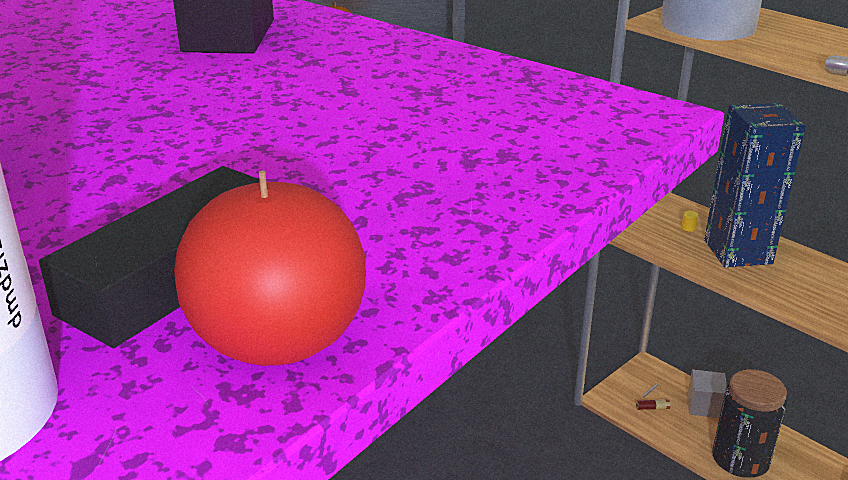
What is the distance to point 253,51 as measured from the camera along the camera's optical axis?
2.202ft

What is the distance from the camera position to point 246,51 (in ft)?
2.203

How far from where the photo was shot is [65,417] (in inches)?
13.71

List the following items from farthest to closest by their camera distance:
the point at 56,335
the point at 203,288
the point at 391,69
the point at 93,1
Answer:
the point at 93,1 > the point at 391,69 > the point at 56,335 > the point at 203,288

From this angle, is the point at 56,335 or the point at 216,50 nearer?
the point at 56,335

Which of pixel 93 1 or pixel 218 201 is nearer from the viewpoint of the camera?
pixel 218 201

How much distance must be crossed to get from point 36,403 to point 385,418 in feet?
0.430

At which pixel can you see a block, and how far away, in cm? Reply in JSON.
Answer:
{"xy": [129, 263], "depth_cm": 38.4}

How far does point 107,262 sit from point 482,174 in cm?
21.3

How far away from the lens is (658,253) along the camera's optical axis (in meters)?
1.260

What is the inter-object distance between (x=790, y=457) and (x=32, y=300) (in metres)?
1.254

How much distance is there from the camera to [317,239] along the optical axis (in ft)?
1.126

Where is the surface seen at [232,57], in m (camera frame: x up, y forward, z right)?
(0.129, 0.668, -0.136)

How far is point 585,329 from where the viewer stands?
138.3cm

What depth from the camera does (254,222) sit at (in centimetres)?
34.0

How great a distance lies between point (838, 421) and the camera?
143.1cm

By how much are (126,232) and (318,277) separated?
0.112 m

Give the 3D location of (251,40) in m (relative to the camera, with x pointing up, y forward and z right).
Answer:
(0.141, 0.667, -0.122)
